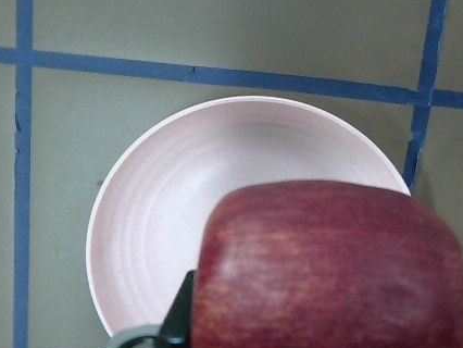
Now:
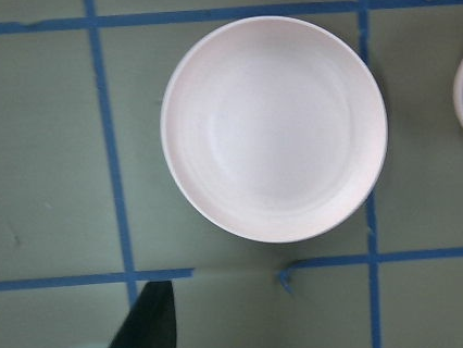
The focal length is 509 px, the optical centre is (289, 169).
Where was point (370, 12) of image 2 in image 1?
[433, 109]
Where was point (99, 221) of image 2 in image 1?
out of view
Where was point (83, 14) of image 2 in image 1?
[13, 44]
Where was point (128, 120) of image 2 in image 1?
[57, 201]
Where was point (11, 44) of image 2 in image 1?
out of view
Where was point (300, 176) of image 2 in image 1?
hidden
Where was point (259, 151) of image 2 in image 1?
hidden
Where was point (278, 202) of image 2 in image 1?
out of view
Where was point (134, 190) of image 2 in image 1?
[51, 298]
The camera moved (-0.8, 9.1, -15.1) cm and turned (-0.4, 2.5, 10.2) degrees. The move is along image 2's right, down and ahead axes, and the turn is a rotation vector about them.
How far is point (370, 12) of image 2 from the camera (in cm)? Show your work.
Same point in image 1: (433, 109)
Lens distortion: small
Without the rotation = (433, 109) rotated by (0.4, -2.5, -10.2) degrees = (397, 84)
Parallax in y = 84 - 12 = 72 px
Pixels from centre = 84 - 169 = -85 px
Depth = (focal length * move down - pixels from centre * move ahead) / parallax = (509 * 9.1 - (-85) * (-15.1)) / 72 = (4631.9 - 1283.5) / 72 = 3348.4 / 72 = 46.5 cm
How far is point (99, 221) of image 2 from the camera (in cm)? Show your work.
Same point in image 1: out of view, so can't triangulate
Estimated depth ≈ 48.6 cm
